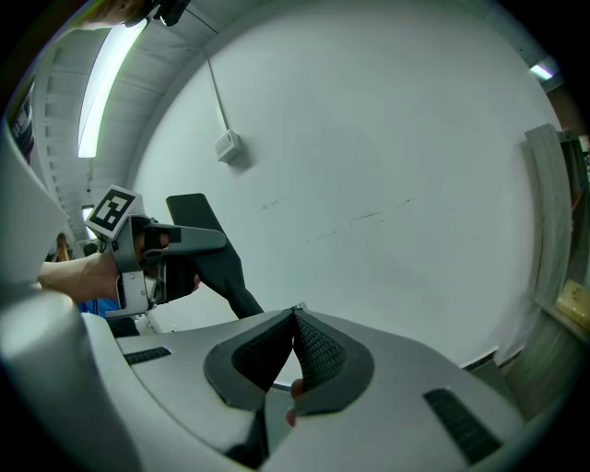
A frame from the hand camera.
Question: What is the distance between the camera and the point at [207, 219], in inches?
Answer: 7.6 inches

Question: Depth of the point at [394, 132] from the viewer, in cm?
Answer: 28.0 centimetres

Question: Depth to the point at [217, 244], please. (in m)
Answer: 0.177 metres

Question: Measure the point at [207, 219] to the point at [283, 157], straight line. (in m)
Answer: 0.313 metres

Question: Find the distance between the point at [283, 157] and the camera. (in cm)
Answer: 39.5 centimetres

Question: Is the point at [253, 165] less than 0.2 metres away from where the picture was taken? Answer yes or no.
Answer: no

